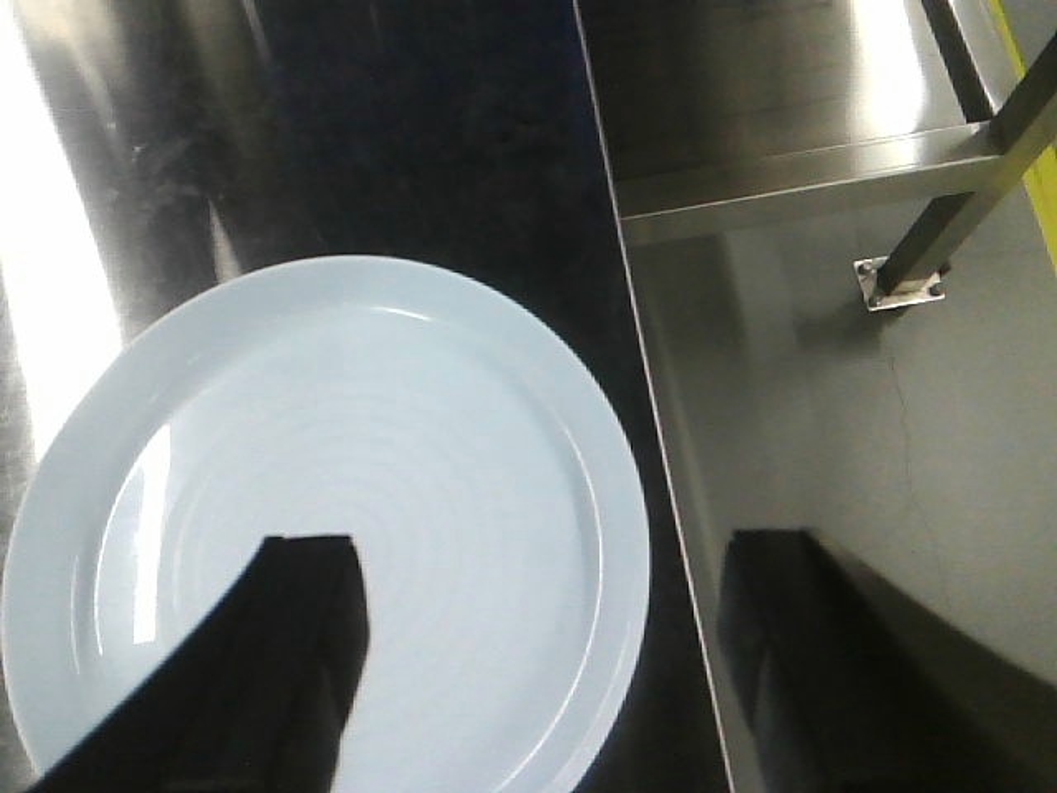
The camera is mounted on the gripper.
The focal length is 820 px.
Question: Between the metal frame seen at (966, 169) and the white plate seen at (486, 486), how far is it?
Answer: Around 70 centimetres, point to point.

